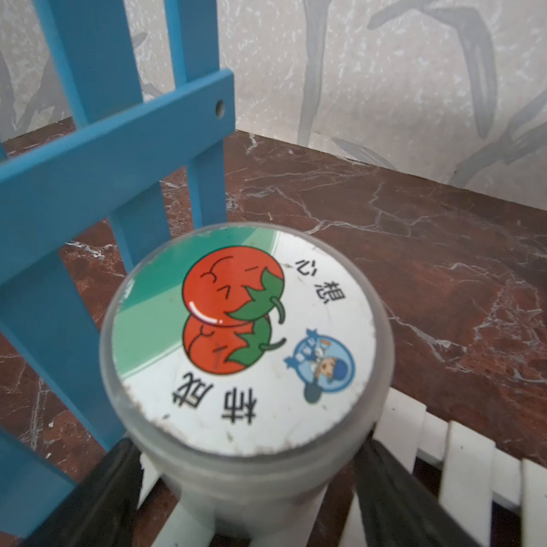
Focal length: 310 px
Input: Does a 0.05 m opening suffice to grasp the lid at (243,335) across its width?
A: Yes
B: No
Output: B
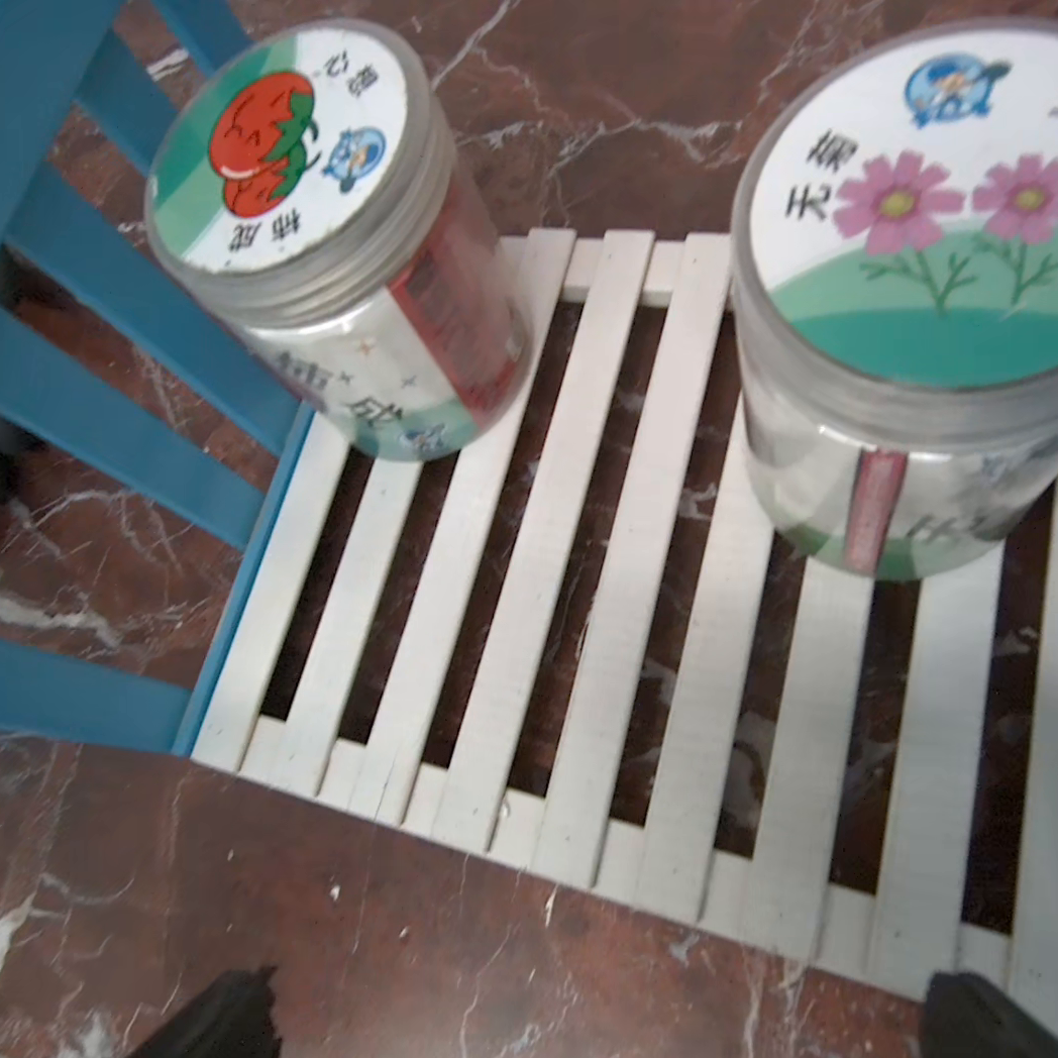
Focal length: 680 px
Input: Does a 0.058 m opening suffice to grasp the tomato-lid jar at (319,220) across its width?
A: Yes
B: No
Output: B
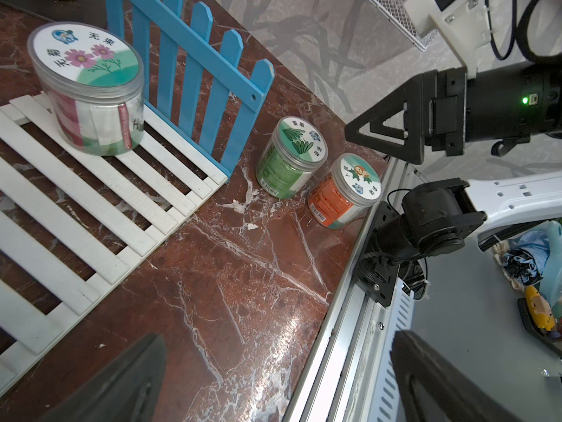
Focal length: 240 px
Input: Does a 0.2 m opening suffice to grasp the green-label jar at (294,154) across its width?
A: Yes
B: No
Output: A
